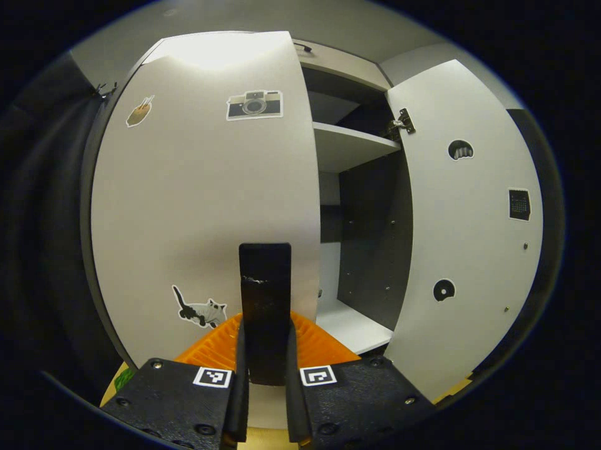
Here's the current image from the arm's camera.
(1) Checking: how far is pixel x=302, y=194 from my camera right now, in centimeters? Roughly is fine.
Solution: 15 cm.
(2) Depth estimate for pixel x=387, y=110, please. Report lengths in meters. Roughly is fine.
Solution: 0.33 m.
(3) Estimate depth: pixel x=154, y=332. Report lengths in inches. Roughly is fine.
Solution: 5 in.
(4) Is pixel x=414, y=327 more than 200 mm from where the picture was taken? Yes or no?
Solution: Yes.
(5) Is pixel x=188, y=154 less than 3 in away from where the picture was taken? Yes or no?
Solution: No.
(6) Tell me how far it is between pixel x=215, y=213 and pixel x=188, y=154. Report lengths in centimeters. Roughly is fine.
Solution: 6 cm.
